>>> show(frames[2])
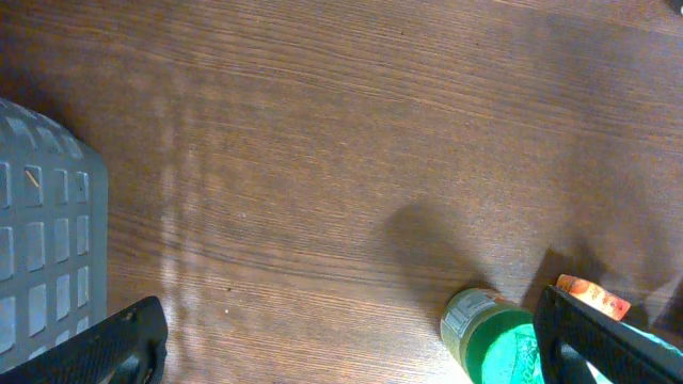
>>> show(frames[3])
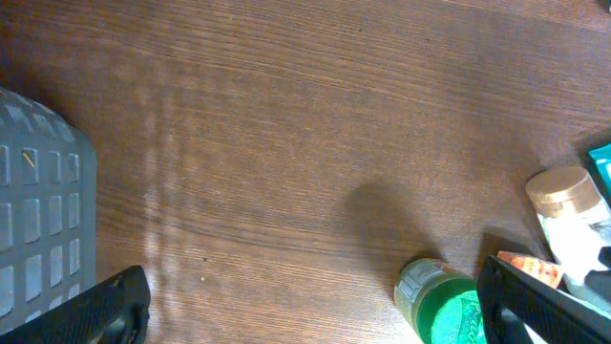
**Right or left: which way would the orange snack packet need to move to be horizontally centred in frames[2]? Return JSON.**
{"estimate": "left"}

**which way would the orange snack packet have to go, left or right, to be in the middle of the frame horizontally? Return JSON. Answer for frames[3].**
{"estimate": "left"}

